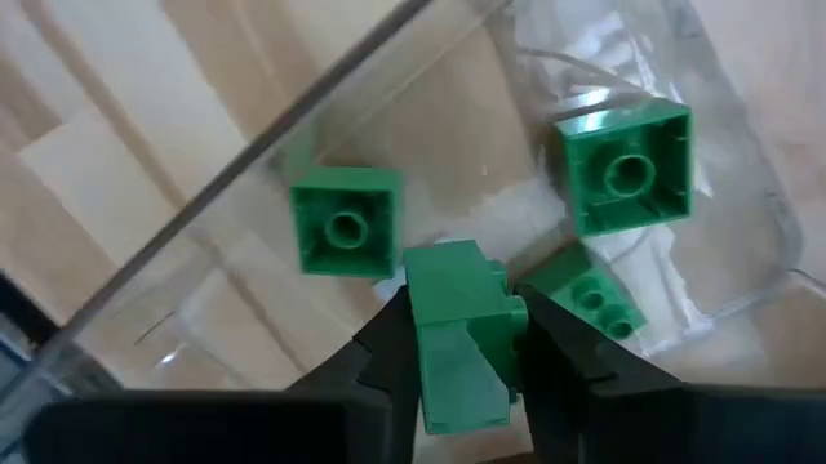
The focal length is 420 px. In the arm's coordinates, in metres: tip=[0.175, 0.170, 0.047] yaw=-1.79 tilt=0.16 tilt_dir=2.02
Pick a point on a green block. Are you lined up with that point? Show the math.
Green block: at (454, 339)
Going straight down, the gripper lands at: (458, 305)
Gap right in the image ≈ -0.001 m
Gap up in the image ≈ 0.008 m (measured in the arm's xy plane; from this camera angle, the point appears below the landing spot)
Image right, in the arm's axes = (cos(yaw), sin(yaw)) = (cos(-1.79), sin(-1.79)) = (-0.217, -0.976)
Image up, in the arm's axes = (-sin(yaw), cos(yaw)) = (0.976, -0.217)
Move = gap right × image right + gap up × image up = -0.001 × (-0.217, -0.976) + 0.008 × (0.976, -0.217) = (0.008, -0.001) m
Target = tip + move = (0.175, 0.170) + (0.008, -0.001) = (0.183, 0.169) m
Length of the move = √(0.008² + (-0.001)²) = 0.008 m
Lined up (within 0.02 m)? 0.008 < 0.02, so yes
